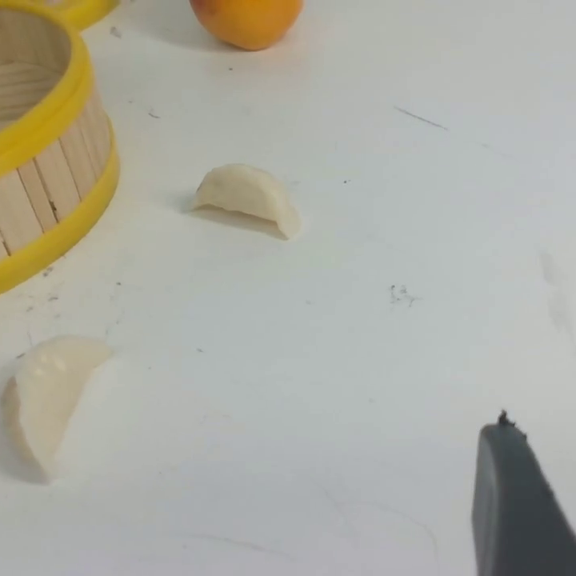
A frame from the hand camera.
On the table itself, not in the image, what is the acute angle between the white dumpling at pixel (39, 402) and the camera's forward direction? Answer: 17 deg
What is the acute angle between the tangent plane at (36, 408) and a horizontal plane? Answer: 74 deg
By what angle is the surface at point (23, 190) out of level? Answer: 89 deg
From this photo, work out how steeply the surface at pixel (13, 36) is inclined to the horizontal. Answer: 83 deg
